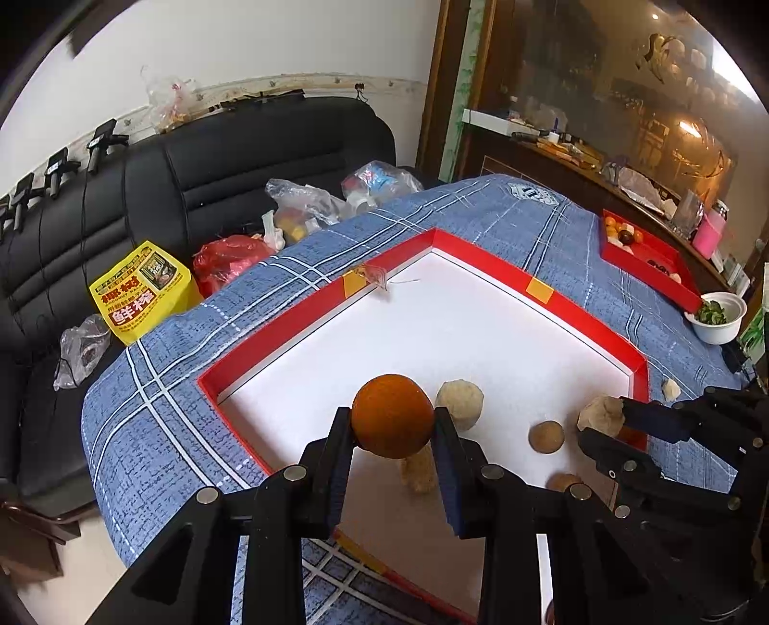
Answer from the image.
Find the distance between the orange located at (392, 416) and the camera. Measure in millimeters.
99 millimeters.
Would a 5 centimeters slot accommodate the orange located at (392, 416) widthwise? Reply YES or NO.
YES.
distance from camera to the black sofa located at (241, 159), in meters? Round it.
0.75 meters.
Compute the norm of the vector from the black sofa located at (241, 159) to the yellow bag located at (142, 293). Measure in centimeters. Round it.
55 centimeters.
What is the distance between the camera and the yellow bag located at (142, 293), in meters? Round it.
0.50 meters.
